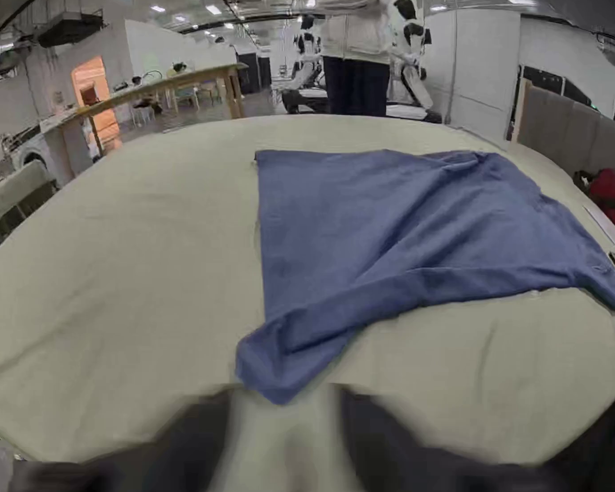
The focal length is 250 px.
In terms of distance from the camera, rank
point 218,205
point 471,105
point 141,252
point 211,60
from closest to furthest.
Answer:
point 141,252 → point 218,205 → point 211,60 → point 471,105

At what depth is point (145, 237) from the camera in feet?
1.006

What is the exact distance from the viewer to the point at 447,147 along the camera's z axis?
66.5 cm

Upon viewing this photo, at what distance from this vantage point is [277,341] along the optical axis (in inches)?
7.16

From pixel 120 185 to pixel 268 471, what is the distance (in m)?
0.663

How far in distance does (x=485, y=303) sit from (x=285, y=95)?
3896 mm

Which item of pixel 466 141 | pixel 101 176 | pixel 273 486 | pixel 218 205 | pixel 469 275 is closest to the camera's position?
pixel 273 486

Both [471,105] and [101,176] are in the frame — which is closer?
[101,176]

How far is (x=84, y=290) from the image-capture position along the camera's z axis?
0.227m

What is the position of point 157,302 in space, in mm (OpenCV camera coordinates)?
(-148, 53, 216)

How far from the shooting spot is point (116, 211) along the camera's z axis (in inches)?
15.27

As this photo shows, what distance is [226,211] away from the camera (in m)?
0.347

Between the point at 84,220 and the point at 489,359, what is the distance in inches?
26.27

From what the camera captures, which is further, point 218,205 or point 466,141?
point 466,141

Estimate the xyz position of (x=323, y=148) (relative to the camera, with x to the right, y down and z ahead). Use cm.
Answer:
(4.0, -23.0, 57.3)

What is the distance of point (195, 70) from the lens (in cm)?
136.0

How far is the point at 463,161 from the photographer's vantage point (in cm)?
46.0

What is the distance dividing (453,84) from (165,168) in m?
3.694

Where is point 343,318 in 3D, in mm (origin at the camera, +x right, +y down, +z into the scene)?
(30, 58, 198)

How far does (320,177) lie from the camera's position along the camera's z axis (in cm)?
41.9

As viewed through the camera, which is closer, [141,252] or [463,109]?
[141,252]

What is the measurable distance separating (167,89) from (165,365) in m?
1.923

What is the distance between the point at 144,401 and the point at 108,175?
755mm
